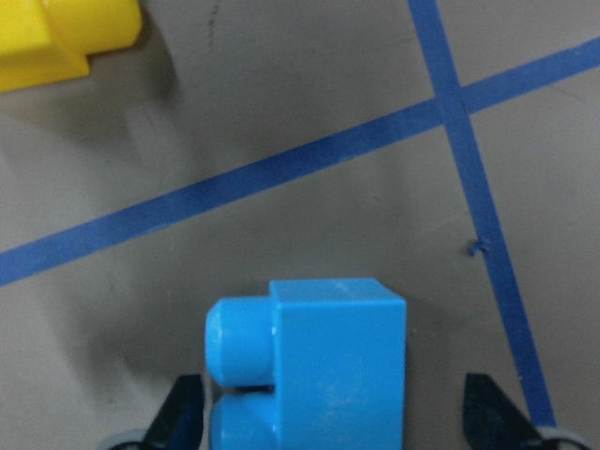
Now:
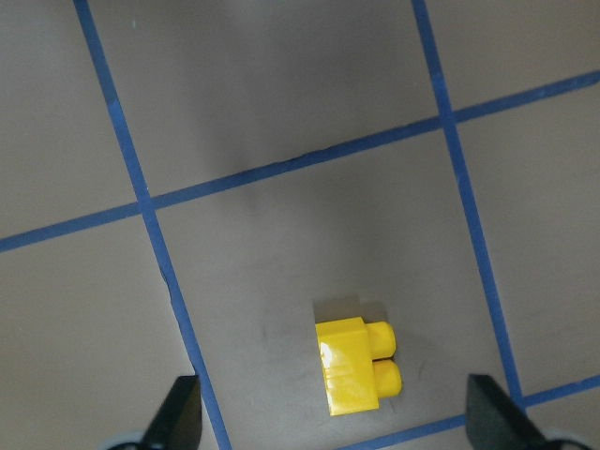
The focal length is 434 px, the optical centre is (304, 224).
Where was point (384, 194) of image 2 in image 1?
out of view
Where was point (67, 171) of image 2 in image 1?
out of view
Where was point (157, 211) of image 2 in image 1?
out of view
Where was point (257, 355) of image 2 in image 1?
out of view
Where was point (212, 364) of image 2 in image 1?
out of view
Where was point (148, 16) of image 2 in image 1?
out of view
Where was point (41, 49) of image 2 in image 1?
out of view
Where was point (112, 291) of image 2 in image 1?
out of view
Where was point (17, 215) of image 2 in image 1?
out of view
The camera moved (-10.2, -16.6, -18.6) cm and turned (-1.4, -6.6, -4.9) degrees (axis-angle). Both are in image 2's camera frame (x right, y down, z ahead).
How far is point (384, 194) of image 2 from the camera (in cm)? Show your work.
Same point in image 1: out of view, so can't triangulate
Depth by eye ≈ 30.9 cm
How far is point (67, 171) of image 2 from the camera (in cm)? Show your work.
Same point in image 1: out of view, so can't triangulate
Depth by eye ≈ 30.4 cm
